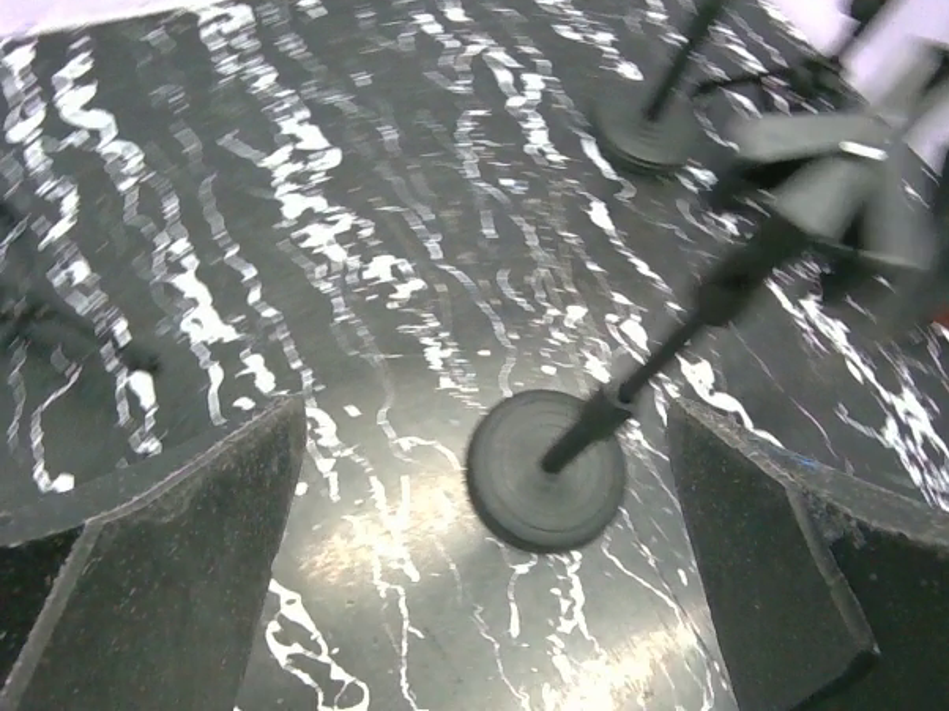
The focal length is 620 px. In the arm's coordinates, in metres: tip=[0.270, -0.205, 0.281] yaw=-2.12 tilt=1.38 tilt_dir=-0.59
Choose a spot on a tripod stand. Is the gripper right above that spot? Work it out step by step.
Tripod stand: pixel (26, 308)
Spot straight below the gripper: (403, 571)
Gap right in the image ≈ -0.260 m
Gap up in the image ≈ 0.154 m
Image right, in the arm's axes = (cos(yaw), sin(yaw)) = (cos(-2.12), sin(-2.12)) = (-0.522, -0.853)
Image up, in the arm's axes = (-sin(yaw), cos(yaw)) = (0.853, -0.522)
Move = gap right × image right + gap up × image up = -0.260 × (-0.522, -0.853) + 0.154 × (0.853, -0.522) = (0.267, 0.141) m
Goal = tip + move = (0.270, -0.205) + (0.267, 0.141) = (0.537, -0.064) m
Distance to move = √(0.267² + 0.141²) = 0.302 m
Lined up (within 0.02 m)? 0.302 ≥ 0.02, so no
